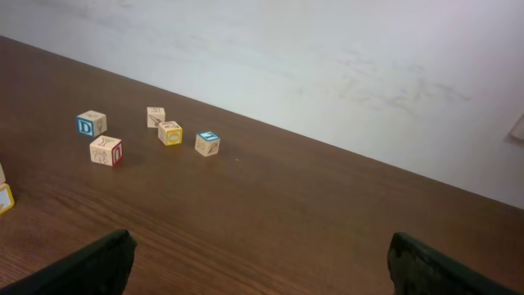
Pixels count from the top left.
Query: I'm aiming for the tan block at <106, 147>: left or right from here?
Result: left
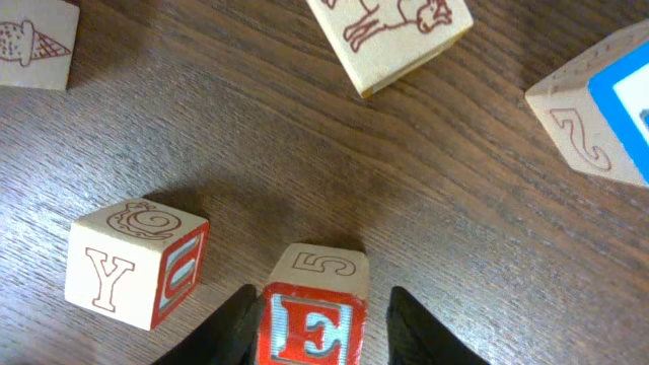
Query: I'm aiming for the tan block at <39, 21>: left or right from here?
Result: left
